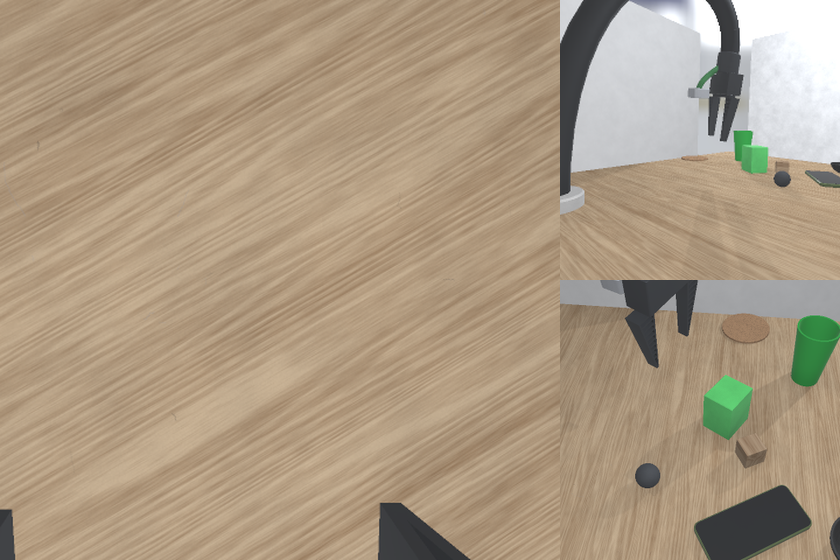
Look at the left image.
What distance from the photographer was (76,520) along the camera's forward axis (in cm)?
18.1

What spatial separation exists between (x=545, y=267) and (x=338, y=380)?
4.00 inches

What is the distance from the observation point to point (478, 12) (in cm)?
21.8

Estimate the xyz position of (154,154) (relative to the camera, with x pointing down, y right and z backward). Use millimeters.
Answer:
(-48, -48, -183)

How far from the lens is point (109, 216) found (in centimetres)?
17.9

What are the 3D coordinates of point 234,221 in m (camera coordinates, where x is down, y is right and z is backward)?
(-0.023, -0.018, -0.193)

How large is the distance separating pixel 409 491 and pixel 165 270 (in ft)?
0.452

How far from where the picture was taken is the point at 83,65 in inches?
6.86

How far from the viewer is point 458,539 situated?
0.745 ft

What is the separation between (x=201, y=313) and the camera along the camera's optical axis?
0.191 m

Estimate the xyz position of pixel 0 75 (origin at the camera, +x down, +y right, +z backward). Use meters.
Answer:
(-0.075, -0.101, -0.166)

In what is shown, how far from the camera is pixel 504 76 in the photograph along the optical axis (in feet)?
0.731

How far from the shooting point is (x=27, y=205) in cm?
17.1

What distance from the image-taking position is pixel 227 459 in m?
0.197

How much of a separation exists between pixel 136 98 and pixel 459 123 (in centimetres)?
13.1
